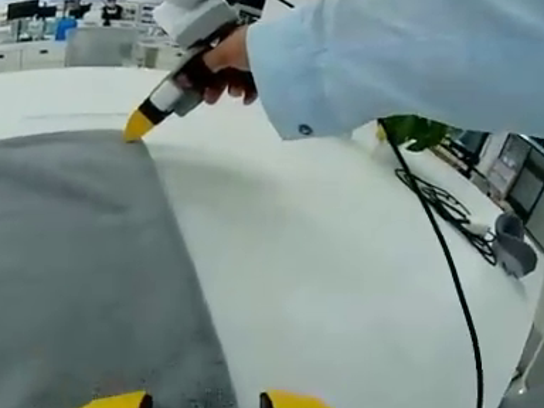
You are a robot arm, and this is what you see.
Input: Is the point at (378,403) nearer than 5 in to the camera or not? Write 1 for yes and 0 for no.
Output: 0
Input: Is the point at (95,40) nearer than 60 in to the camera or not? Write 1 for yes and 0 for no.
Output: 0
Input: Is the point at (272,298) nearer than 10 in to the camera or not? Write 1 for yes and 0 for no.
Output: 1
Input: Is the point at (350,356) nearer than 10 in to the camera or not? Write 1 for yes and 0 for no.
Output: 1
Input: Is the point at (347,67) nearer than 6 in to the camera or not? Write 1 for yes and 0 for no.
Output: 0
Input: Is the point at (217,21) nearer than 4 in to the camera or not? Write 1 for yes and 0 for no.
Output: 0
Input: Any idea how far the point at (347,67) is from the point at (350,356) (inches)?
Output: 8 in
